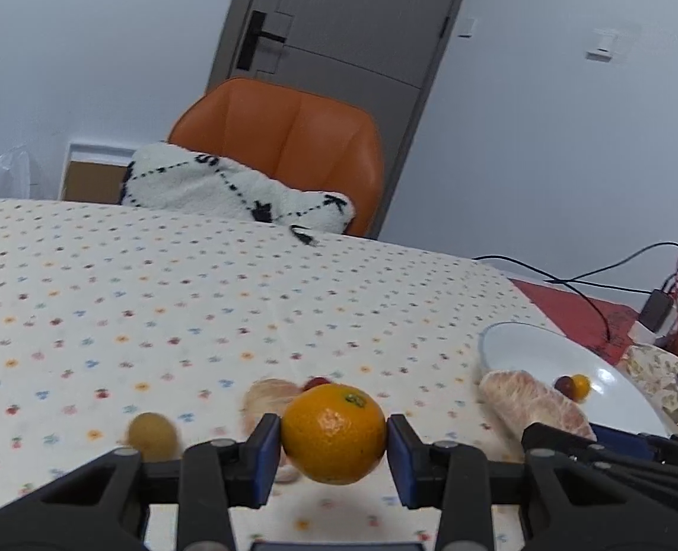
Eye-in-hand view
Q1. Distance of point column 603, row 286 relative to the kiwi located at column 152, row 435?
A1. 1064 mm.

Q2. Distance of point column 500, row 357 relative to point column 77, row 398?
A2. 327 mm.

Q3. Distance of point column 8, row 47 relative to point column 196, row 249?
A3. 1521 mm.

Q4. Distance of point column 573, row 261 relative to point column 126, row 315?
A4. 1083 mm.

